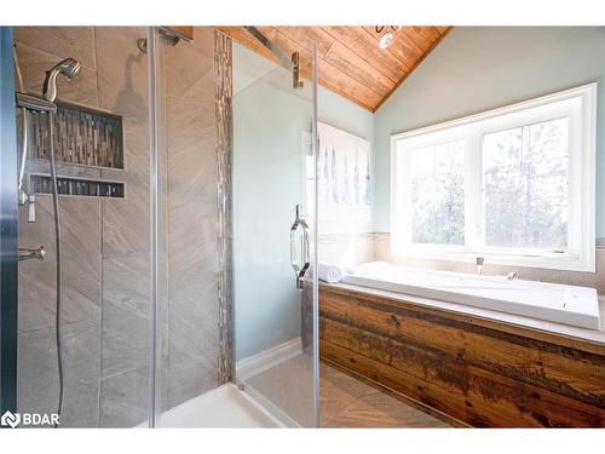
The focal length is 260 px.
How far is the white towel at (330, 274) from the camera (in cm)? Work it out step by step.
Opposite edges: (318, 272), (344, 272)
Real span ≈ 20.0 cm
Span in the image = 344 − 318 = 26 px
Depth = focal length × real span / span in the image = 260 × 20.0 / 26 = 200.0 cm
